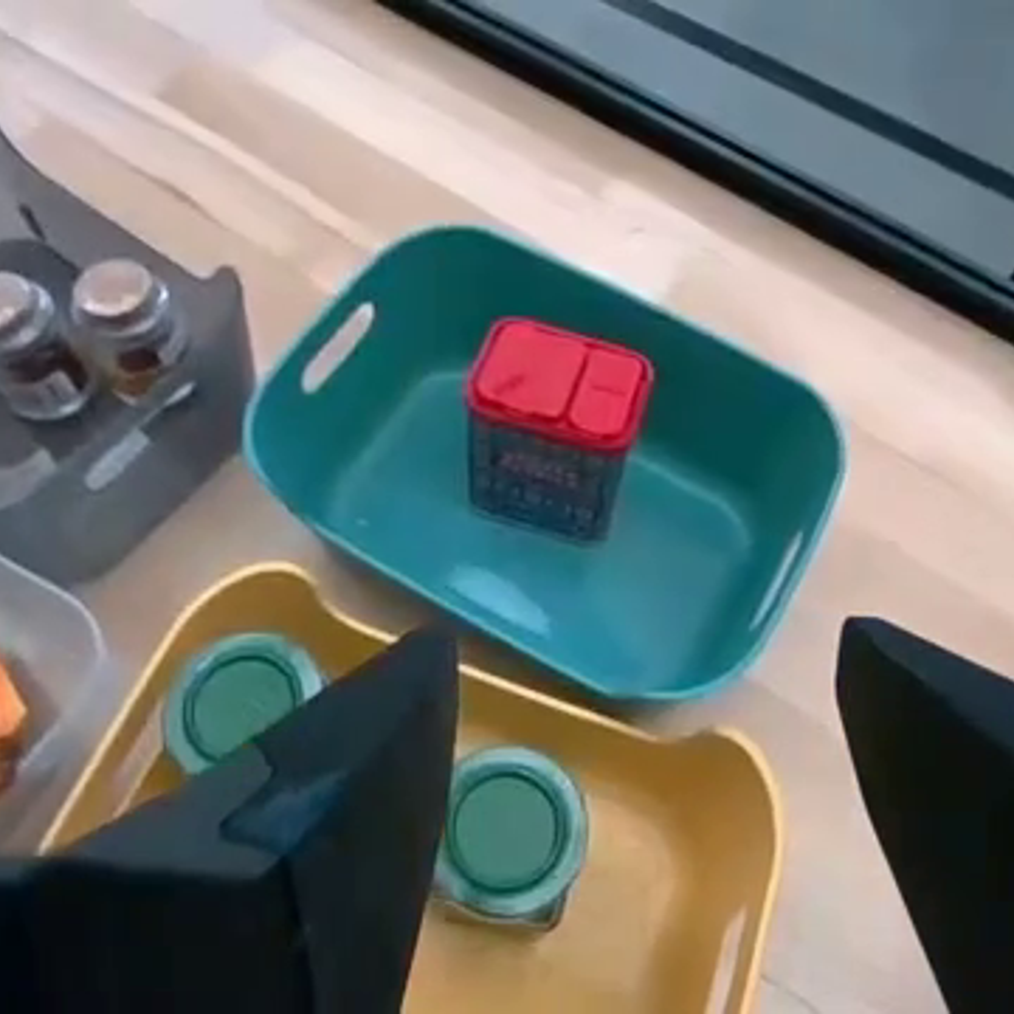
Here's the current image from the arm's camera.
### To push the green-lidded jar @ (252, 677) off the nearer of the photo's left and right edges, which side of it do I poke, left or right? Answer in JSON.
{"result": "right"}

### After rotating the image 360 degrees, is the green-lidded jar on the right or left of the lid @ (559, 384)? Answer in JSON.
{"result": "left"}

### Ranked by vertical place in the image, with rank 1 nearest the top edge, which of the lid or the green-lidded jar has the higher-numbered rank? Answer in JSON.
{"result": "the green-lidded jar"}

